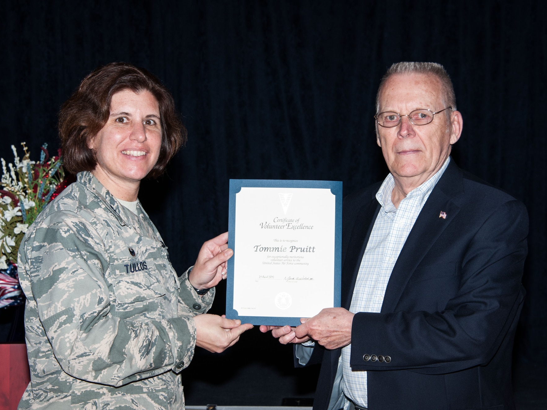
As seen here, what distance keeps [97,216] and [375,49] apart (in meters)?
3.80

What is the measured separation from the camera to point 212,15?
4960mm

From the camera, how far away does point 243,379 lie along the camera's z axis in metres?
4.75

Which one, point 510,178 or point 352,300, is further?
point 510,178

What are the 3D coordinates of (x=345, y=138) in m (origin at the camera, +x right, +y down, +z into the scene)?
(0.71, -0.66, 4.99)

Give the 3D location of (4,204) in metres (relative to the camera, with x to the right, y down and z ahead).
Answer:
(-1.44, 0.00, 2.77)

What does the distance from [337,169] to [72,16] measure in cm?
302

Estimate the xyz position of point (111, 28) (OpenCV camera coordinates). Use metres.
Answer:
(-1.59, -1.74, 5.07)

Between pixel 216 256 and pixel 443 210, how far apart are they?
1002 millimetres

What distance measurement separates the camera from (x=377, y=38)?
4.90 m

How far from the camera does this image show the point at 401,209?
6.76ft

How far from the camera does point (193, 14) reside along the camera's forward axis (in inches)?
196

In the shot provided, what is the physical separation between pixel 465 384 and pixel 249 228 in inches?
38.6

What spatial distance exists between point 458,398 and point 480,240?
0.55m

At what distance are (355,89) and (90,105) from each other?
342 centimetres

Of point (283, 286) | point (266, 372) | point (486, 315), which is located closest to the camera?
point (486, 315)

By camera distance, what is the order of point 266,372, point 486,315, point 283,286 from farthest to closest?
point 266,372
point 283,286
point 486,315

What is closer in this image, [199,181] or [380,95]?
[380,95]

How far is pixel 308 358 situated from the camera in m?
2.33

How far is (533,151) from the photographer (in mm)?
4898

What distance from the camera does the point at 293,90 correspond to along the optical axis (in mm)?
4970

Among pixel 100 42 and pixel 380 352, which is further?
pixel 100 42

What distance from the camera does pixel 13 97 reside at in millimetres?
5153
